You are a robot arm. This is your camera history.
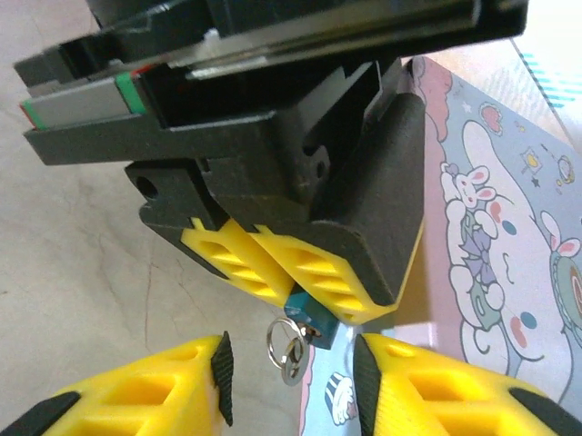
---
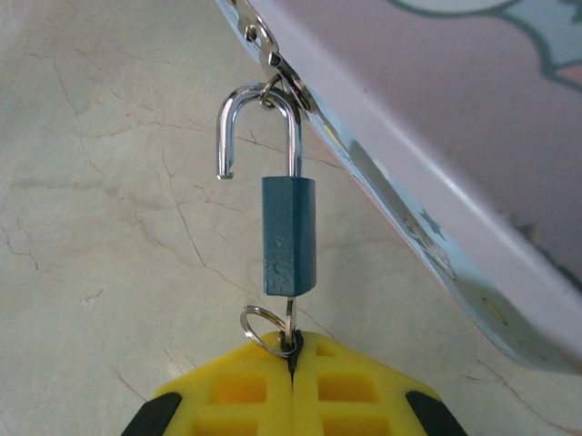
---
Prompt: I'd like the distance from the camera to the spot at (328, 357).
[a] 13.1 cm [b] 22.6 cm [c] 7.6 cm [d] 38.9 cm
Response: [c] 7.6 cm

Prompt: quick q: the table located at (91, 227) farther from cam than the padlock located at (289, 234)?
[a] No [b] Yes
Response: [b] Yes

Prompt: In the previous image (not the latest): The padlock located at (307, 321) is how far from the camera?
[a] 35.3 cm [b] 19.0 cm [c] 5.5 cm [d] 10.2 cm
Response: [d] 10.2 cm

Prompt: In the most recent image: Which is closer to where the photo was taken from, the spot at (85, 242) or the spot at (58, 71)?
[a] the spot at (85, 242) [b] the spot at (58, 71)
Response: [a] the spot at (85, 242)

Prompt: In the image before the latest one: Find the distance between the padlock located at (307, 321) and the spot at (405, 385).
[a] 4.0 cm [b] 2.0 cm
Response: [a] 4.0 cm

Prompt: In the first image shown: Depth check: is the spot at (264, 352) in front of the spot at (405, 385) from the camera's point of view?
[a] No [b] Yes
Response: [a] No

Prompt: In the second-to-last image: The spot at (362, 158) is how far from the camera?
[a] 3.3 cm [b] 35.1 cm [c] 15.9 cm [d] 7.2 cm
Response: [d] 7.2 cm

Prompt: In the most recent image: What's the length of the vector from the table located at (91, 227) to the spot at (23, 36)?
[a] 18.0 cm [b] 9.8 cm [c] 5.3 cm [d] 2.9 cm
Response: [a] 18.0 cm

